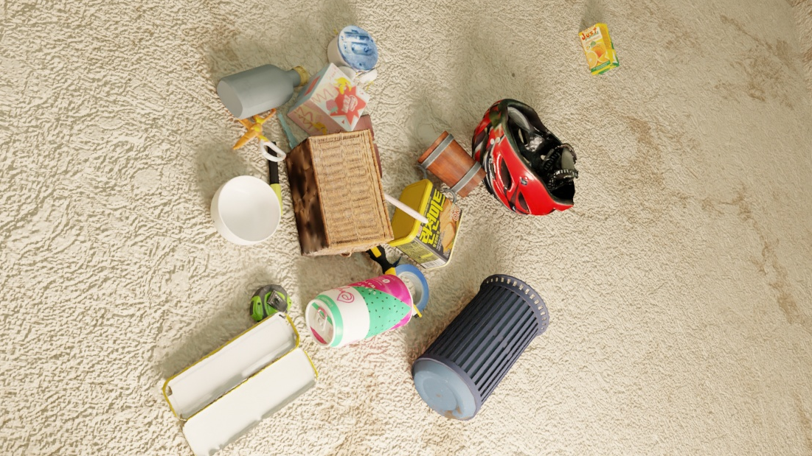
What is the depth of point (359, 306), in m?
1.03
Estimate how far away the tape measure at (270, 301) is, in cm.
101.5
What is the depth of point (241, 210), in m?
0.99
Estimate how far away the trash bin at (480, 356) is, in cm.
116.7
